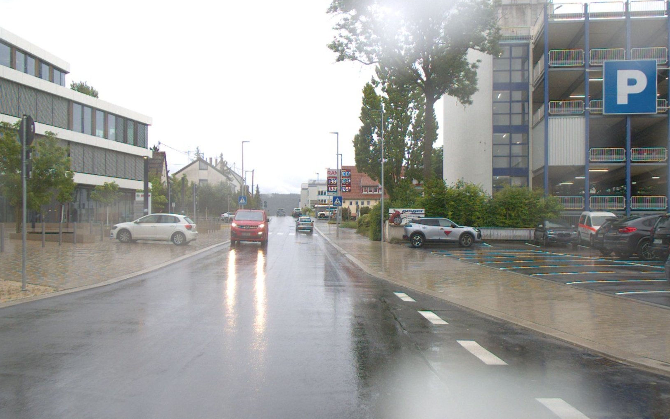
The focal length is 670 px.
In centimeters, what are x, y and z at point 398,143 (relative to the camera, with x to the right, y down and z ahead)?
(520, -511, 5442)

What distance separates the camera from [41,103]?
221 feet

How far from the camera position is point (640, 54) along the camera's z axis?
353 inches

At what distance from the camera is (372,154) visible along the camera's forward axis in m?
54.8

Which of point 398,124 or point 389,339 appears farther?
point 398,124

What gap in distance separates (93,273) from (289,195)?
3648cm

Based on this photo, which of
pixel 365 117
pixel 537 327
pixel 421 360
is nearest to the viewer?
pixel 421 360

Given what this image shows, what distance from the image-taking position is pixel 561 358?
24.9 feet

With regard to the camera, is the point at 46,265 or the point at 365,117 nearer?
the point at 46,265

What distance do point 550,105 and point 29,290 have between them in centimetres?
4780

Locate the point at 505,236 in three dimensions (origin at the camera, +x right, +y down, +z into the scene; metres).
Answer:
(10.45, 1.57, 40.50)

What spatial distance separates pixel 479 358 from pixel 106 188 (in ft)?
210

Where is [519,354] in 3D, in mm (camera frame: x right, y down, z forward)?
(2166, 1615, 7737)

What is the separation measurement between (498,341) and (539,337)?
0.71m

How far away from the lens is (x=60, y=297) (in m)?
12.3

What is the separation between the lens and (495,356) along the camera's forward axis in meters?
7.68

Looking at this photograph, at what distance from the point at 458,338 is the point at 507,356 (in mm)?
1292

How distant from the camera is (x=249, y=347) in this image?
790cm

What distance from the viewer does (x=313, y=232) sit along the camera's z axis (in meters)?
65.9

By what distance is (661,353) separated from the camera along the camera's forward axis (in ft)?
25.9

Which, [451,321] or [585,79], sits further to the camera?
[585,79]

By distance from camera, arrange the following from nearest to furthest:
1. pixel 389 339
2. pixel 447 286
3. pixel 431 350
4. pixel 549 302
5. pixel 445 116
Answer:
pixel 431 350 → pixel 389 339 → pixel 549 302 → pixel 447 286 → pixel 445 116

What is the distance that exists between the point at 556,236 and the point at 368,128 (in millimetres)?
22356
